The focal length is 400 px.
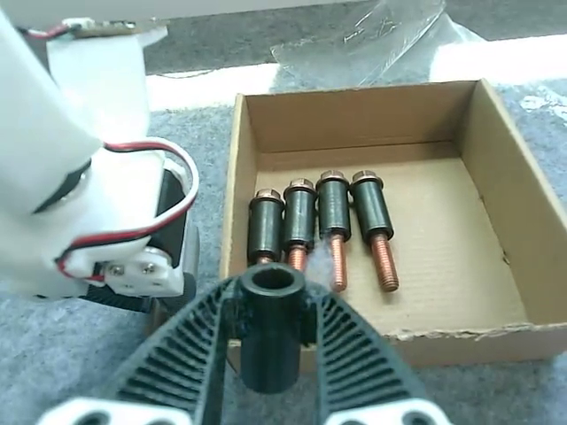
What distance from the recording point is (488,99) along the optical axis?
0.755 feet

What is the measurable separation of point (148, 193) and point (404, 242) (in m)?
0.150

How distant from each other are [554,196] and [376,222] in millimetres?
83

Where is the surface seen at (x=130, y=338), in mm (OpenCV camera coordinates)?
(-83, 64, 205)

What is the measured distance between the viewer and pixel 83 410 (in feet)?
0.226

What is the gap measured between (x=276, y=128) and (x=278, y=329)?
0.175 meters

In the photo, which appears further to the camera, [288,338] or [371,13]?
[371,13]

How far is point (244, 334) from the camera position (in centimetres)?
11.6

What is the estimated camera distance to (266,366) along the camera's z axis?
0.120 metres

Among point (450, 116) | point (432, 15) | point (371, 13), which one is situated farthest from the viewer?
point (371, 13)

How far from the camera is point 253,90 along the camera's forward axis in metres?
0.331

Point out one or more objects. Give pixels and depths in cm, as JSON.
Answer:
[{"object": "sleeve", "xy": [270, 346], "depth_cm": 11.6}, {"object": "cardboard box", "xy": [509, 213], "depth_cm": 21.6}]

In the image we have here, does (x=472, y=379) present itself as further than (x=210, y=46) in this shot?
No

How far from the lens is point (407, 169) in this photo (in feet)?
0.869

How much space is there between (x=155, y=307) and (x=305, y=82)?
0.216 meters

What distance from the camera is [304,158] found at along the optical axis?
276mm

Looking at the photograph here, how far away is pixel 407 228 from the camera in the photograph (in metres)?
0.236

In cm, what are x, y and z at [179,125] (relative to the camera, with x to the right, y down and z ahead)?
(-8.8, -6.8, 30.8)
